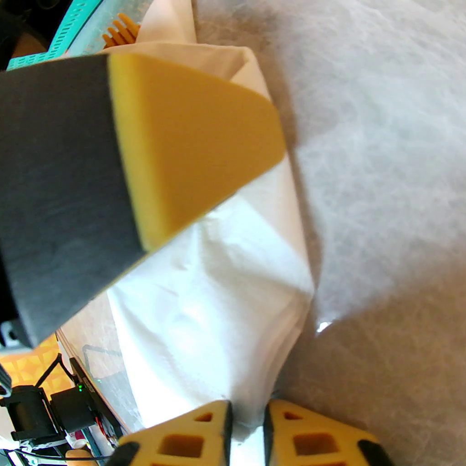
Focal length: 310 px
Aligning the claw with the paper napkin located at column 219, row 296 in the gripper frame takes 0.8 cm to the left and 3.5 cm up.
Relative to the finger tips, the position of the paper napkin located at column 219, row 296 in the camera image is higher.
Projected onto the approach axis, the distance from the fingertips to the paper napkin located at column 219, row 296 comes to 1.2 cm.
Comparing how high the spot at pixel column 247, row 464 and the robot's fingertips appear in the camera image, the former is lower.
